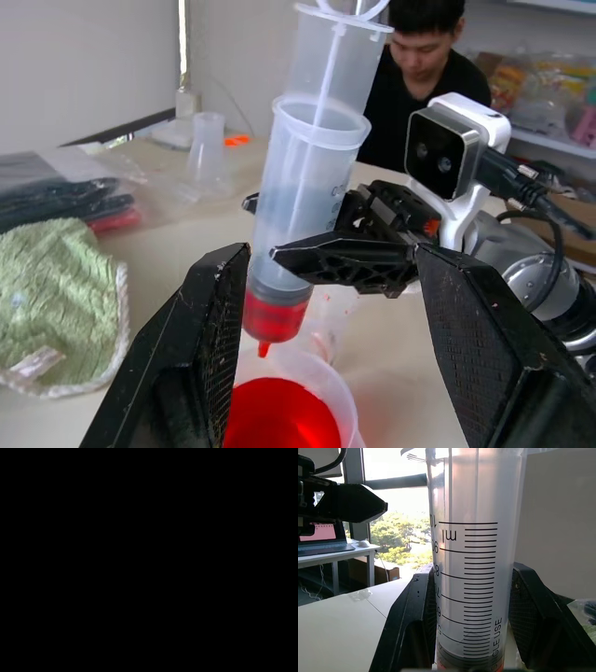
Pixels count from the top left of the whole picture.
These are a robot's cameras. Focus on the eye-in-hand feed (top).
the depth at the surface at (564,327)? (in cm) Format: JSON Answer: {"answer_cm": 27.7}
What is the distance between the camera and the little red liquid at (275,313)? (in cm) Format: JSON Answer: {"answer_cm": 19.3}
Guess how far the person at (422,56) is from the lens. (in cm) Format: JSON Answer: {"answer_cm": 88.1}
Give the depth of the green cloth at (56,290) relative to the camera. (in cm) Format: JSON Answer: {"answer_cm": 33.6}
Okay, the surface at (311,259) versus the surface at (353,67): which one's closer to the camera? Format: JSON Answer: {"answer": "surface at (353,67)"}
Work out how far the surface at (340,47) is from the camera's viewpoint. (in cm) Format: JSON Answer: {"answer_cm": 13.4}
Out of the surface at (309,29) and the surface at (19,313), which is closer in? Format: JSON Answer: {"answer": "surface at (309,29)"}
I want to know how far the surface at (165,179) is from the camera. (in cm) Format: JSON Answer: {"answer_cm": 57.4}
